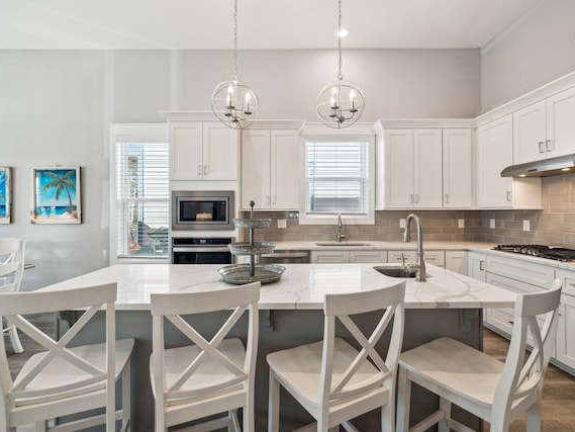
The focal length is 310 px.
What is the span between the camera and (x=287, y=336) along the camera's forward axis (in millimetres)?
1731

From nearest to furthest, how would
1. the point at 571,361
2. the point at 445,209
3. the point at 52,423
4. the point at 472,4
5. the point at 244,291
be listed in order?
the point at 244,291 → the point at 52,423 → the point at 571,361 → the point at 472,4 → the point at 445,209

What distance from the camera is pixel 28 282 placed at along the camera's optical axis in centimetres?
416

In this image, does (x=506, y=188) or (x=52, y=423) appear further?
(x=506, y=188)

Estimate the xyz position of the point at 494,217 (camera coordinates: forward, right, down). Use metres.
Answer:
(4.03, 2.65, 0.01)

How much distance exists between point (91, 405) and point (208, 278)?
82 cm

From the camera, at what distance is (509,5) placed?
334 cm

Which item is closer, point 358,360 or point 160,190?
point 358,360

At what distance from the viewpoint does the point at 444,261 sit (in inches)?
143

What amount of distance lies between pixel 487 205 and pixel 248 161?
2.88 m

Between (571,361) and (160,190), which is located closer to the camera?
(571,361)

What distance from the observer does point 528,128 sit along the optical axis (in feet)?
10.0

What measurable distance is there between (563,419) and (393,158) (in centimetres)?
280

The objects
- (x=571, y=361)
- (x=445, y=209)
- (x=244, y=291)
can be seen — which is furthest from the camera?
(x=445, y=209)

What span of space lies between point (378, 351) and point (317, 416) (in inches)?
28.4

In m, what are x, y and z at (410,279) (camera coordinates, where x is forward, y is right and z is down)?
(1.90, 0.75, 0.39)

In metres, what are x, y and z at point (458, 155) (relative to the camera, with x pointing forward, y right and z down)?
(3.89, 2.11, -0.75)

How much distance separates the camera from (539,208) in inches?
130

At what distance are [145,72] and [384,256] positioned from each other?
3.91 meters

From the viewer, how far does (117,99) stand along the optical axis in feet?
13.7

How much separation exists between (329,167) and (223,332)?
3408 millimetres

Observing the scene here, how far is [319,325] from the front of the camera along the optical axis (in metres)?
1.75

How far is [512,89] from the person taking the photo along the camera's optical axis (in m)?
3.69
